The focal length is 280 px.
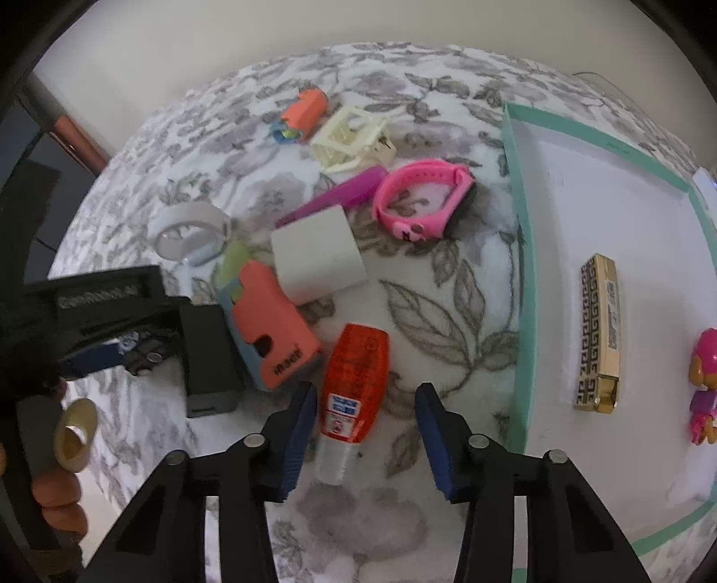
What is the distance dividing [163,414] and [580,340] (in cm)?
26.4

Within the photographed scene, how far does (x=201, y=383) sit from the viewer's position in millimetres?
107

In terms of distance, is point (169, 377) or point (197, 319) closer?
point (197, 319)

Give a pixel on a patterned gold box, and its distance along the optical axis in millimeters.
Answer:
[598,332], 97 millimeters

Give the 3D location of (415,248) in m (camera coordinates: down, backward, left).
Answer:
(-0.038, -0.151, -0.029)

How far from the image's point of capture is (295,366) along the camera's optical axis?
12.0cm

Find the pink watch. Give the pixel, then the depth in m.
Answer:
(421, 202), 0.159 m

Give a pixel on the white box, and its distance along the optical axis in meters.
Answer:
(318, 256), 0.130 meters

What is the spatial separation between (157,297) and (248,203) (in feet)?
0.413

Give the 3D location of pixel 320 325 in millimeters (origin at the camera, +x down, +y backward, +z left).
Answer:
(5, -147, 23)

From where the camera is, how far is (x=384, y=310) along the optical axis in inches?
5.63

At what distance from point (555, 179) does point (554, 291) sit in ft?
0.306

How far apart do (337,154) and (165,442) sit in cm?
23.3

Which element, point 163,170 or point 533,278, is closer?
point 533,278

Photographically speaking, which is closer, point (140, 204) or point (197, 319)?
point (197, 319)

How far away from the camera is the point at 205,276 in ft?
0.575

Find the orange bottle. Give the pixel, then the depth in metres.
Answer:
(354, 381), 0.115 metres

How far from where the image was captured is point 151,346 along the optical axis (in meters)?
0.138

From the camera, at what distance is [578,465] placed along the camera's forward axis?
0.311ft

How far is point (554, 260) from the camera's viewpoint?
13.0cm

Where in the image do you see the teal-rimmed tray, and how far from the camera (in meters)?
[553,290], 0.125 meters

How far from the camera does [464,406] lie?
0.398 ft
